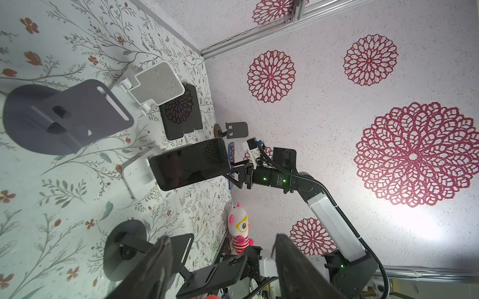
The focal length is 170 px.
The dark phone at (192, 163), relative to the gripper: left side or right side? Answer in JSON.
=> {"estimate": "left"}
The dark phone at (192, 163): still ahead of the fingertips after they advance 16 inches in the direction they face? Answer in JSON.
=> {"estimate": false}
